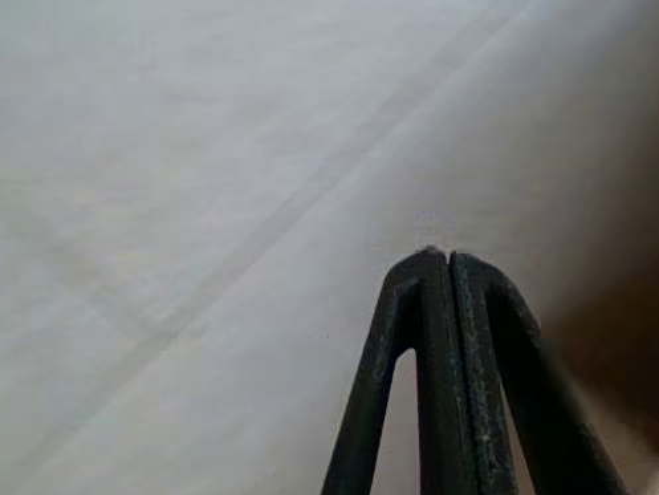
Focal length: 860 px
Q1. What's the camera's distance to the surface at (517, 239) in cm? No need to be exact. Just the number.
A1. 36

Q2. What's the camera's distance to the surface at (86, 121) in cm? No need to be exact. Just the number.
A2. 33

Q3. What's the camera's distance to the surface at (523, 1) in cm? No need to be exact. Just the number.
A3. 34

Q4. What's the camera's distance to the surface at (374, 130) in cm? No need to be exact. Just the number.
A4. 34

